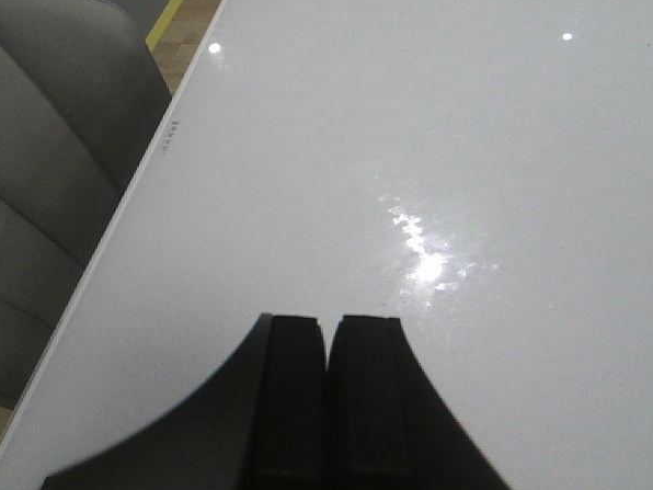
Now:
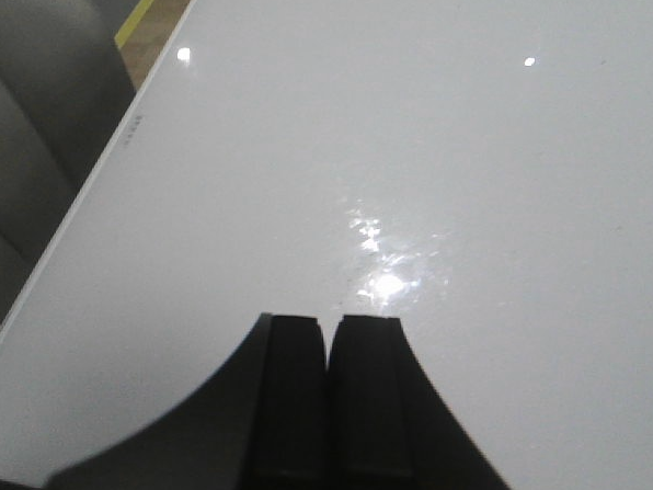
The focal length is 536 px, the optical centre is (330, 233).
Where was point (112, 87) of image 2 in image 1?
[148, 91]
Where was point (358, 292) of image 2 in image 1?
[401, 292]
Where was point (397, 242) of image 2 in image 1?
[439, 241]
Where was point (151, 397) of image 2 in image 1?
hidden
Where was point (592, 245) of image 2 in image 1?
[645, 238]
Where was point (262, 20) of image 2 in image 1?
[293, 17]
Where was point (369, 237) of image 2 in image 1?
[411, 236]
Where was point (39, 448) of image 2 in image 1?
[94, 453]
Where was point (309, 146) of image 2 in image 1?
[345, 144]
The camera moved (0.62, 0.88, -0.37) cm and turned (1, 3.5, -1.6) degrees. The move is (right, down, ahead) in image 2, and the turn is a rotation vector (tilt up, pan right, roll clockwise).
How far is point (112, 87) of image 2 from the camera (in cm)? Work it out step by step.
In image 1: (148, 91)
Lens distortion: small
Corrected for the turn = (148, 91) rotated by (-1, -3.5, 1.6) degrees = (116, 92)
Disparity in y = 92 - 87 = 5 px, too small to triangulate
Depth by eye: about 71.6 cm
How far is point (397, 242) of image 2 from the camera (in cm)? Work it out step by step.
In image 1: (439, 241)
Lens distortion: small
Corrected for the turn = (439, 241) rotated by (-1, -3.5, 1.6) degrees = (405, 253)
Disparity in y = 253 - 242 = 11 px
Pixels from centre = 253 - 233 = 20 px
Depth = (focal length * move down - pixels from centre * move ahead) / disparity = (536 * 0.88 - 20 * (-0.37)) / 11 = (471.68 - (-7.4)) / 11 = 479.08 / 11 = 43.6 cm
